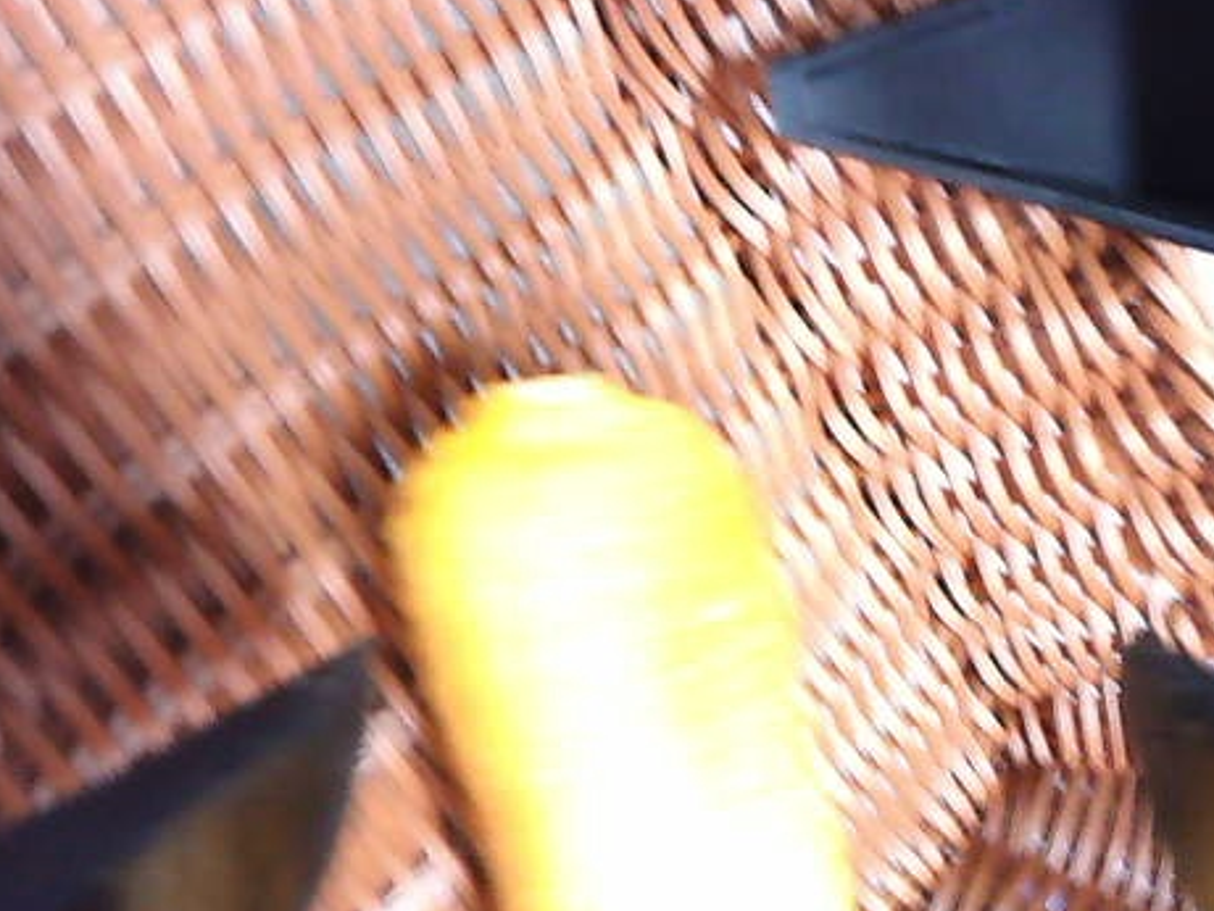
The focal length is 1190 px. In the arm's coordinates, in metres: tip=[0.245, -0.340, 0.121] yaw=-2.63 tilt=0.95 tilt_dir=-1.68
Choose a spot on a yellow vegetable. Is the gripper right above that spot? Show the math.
Yellow vegetable: pixel (599, 601)
Where the gripper would land: (480, 733)
Gap right in the image ≈ 0.009 m
Gap up in the image ≈ 0.018 m
Image right, in the arm's axes = (cos(yaw), sin(yaw)) = (cos(-2.63), sin(-2.63)) = (-0.872, -0.490)
Image up, in the arm's axes = (-sin(yaw), cos(yaw)) = (0.490, -0.872)
Move = gap right · image right + gap up · image up = 0.009 · (-0.872, -0.490) + 0.018 · (0.490, -0.872) = (0.001, -0.020) m
Goal = tip + move = (0.245, -0.340) + (0.001, -0.020) = (0.246, -0.360) m
Distance to move = √(0.001² + (-0.020)²) = 0.02002 m
Lined up (within 0.02 m)? 0.02002 ≥ 0.02, so no
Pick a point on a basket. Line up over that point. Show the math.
Basket: pixel (322, 117)
Where the gripper would land: (480, 733)
Gap right in the image ≈ -0.037 m
Gap up in the image ≈ 0.090 m
Image right, in the arm's axes = (cos(yaw), sin(yaw)) = (cos(-2.63), sin(-2.63)) = (-0.872, -0.490)
Image up, in the arm's axes = (-sin(yaw), cos(yaw)) = (0.490, -0.872)
Move = gap right · image right + gap up · image up = -0.037 · (-0.872, -0.490) + 0.090 · (0.490, -0.872) = (0.076, -0.060) m
Goal = tip + move = (0.245, -0.340) + (0.076, -0.060) = (0.321, -0.400) m
Distance to move = √(0.076² + (-0.060)²) = 0.097 m
Lined up already (within 0.02 m)? 0.097 ≥ 0.02, so no
